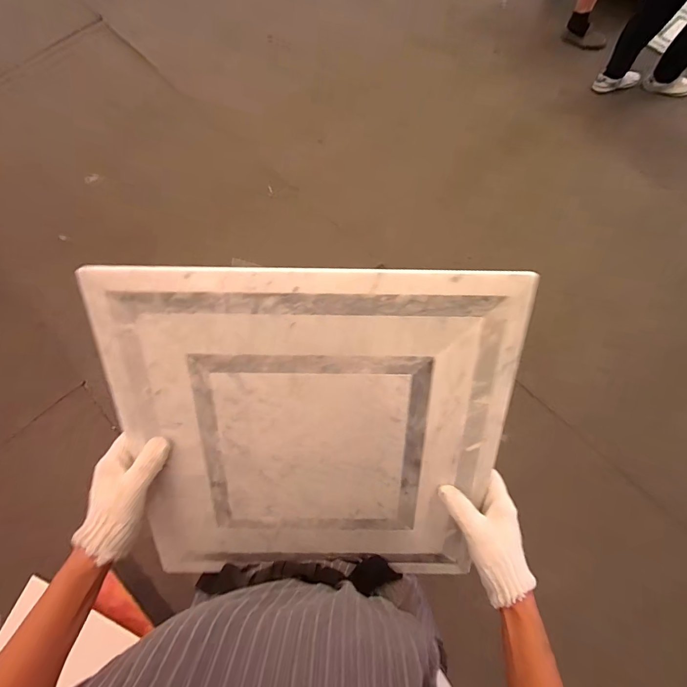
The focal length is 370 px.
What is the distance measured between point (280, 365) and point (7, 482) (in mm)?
1930

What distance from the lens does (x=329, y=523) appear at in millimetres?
452

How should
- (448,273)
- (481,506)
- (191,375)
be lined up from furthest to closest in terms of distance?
1. (481,506)
2. (191,375)
3. (448,273)

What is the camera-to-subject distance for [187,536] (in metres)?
0.464

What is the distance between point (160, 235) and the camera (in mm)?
2104

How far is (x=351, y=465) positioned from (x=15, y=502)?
6.353ft

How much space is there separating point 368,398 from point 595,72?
8.719ft

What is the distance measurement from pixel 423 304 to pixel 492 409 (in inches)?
5.46

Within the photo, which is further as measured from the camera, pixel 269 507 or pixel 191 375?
pixel 269 507

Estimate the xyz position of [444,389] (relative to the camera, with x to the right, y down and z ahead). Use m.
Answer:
(0.102, 0.046, 0.370)

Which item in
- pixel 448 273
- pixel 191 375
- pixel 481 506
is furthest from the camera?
pixel 481 506

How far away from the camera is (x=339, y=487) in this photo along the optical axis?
423 mm

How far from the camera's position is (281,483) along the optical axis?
1.392 ft

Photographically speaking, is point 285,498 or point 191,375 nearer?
point 191,375

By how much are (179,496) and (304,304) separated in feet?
0.942

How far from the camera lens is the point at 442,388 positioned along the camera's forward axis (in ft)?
1.216

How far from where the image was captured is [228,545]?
0.471 meters

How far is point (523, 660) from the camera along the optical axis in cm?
35.2

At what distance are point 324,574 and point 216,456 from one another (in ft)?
0.621

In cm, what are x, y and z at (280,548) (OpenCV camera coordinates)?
(-8.0, 26.1, 46.9)

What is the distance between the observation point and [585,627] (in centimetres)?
141.6

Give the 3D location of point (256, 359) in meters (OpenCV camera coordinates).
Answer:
(-0.083, 0.016, 0.353)

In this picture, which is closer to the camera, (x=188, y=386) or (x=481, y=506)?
(x=188, y=386)
